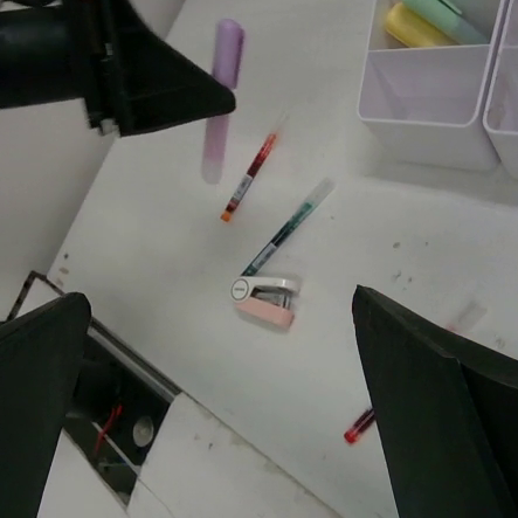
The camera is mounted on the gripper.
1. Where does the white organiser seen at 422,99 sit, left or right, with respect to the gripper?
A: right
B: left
A
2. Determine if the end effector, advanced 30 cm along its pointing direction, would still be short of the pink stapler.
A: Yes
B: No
B
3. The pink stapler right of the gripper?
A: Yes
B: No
A
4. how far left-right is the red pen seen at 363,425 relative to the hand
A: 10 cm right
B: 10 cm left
A
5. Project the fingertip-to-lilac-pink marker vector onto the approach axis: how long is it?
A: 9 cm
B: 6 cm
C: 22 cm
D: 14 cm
C
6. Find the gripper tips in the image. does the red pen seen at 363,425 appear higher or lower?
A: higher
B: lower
B
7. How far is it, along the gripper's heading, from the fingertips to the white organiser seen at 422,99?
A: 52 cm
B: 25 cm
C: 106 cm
B
